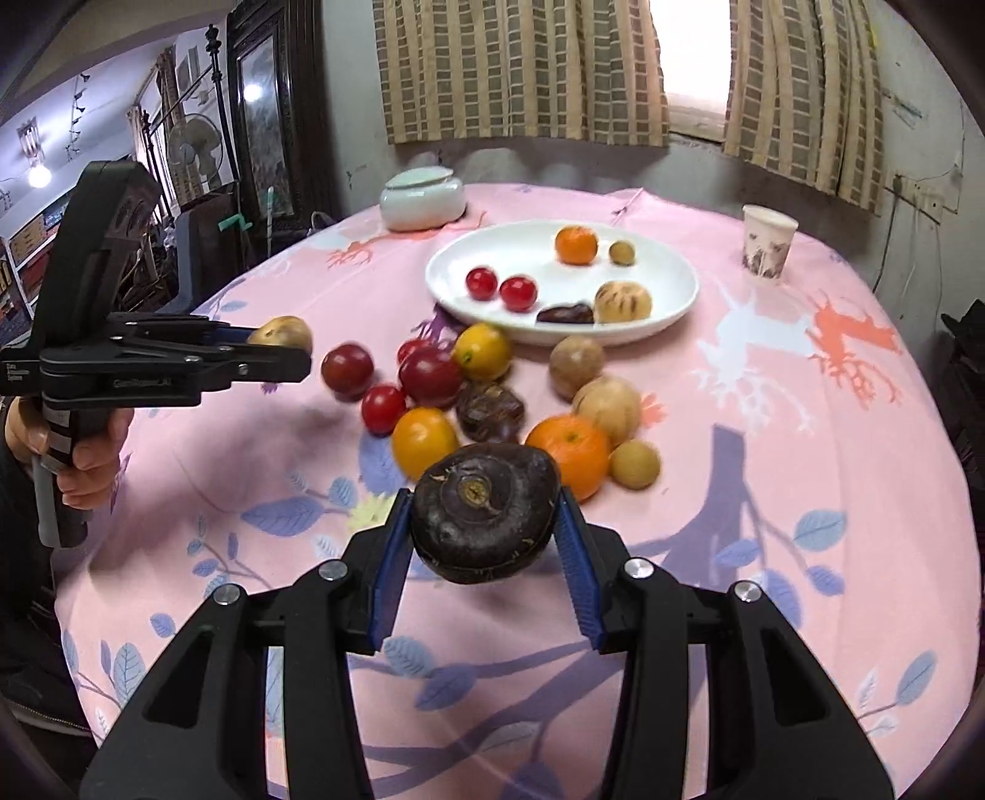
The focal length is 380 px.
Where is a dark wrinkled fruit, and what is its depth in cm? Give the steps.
Location: (484, 504)
Opposite edges: (411, 513), (553, 513)
Apparent size = 553 - 411 = 142 px
Actual size ≈ 4.1 cm
Depth = focal length × actual size / apparent size = 380 × 4.1 / 142 = 11.0 cm
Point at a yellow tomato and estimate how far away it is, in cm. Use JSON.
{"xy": [425, 437], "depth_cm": 19.1}
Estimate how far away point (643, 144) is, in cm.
76.4
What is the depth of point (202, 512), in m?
0.192
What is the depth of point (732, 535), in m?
0.159
